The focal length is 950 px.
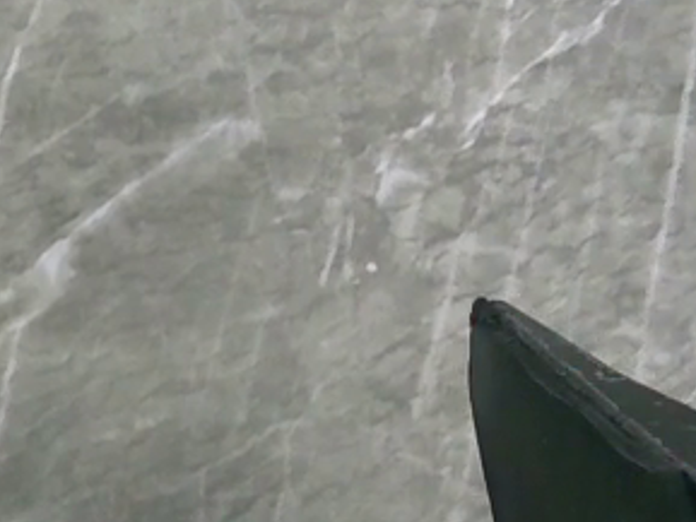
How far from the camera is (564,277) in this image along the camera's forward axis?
0.410 metres

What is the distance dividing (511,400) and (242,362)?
217 millimetres

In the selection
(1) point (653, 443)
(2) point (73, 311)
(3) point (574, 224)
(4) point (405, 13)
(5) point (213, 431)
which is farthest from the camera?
(3) point (574, 224)

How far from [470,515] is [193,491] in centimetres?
11.5

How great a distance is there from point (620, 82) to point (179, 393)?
0.812ft

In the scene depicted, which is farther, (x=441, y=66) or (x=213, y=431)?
(x=441, y=66)

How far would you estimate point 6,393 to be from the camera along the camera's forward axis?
0.296m

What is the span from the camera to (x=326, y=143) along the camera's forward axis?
35.9cm

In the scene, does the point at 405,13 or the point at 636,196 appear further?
the point at 636,196

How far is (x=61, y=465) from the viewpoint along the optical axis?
0.302 meters

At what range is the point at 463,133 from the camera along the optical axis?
0.391 m

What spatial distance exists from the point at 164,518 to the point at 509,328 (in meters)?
0.219

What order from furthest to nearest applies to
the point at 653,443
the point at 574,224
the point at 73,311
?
the point at 574,224, the point at 73,311, the point at 653,443

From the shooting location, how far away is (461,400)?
0.380 m

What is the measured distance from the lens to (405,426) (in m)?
0.367

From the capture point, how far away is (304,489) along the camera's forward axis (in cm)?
34.4

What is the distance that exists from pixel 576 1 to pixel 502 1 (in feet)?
0.138

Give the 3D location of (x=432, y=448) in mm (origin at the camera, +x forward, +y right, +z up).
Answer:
(371, 32, -72)

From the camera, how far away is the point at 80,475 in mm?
305

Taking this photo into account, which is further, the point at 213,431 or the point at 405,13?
the point at 405,13

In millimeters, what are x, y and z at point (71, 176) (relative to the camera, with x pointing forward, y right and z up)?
(311, -94, 28)

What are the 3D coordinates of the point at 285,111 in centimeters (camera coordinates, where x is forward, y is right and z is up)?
(35.2, -2.4, 5.6)
